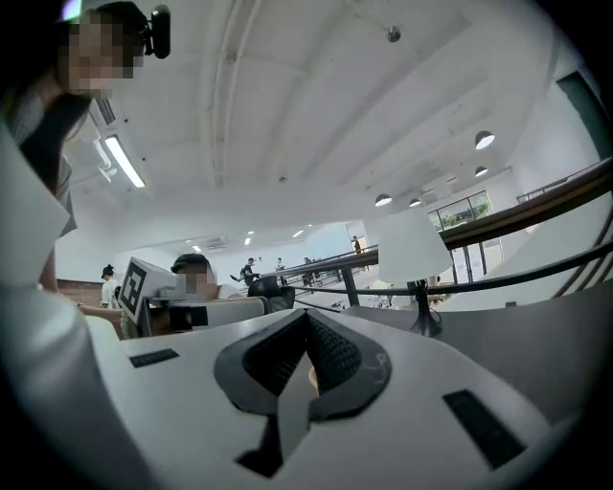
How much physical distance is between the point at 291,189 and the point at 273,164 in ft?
2.87

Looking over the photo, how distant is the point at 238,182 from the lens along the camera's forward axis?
3281 millimetres

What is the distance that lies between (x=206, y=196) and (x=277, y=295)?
3.34 m

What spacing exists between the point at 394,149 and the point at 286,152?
2.69m

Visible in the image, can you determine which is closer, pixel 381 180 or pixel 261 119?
pixel 261 119

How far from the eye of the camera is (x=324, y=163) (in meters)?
3.33

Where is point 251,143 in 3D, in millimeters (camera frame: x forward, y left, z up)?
(2320, 1040, 1880)

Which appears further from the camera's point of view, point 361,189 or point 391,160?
point 361,189

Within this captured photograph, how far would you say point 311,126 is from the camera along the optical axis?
7.397 feet

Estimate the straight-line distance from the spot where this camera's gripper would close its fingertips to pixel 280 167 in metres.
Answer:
3.69

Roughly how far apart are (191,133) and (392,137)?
157.07 inches

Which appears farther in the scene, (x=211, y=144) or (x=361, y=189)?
(x=361, y=189)

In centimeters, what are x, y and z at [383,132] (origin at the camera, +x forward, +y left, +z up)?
(248.7, -165.4, 239.5)

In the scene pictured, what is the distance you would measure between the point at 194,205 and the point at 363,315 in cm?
395.4

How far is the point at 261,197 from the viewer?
349.7 cm

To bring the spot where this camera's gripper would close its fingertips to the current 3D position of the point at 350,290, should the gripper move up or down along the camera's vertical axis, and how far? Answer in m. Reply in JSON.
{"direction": "down", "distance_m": 0.274}

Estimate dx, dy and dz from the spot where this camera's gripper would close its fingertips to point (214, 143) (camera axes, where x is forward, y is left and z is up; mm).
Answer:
(1803, 1546, 1731)

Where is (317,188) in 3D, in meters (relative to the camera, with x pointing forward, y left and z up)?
(4.032, -0.303, 1.590)

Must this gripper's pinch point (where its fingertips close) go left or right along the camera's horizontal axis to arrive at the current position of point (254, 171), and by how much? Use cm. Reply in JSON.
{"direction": "left", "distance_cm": 124.4}

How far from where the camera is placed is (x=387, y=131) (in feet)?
8.05

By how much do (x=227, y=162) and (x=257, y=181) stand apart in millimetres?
1011

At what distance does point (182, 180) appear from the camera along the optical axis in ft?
8.32

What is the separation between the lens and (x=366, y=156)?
3239 millimetres

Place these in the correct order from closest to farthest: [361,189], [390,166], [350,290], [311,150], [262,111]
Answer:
[350,290] < [262,111] < [311,150] < [390,166] < [361,189]

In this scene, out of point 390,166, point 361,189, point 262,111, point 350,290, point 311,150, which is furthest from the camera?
point 361,189

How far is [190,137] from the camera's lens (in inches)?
66.93

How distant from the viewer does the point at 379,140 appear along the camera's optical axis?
2.72m
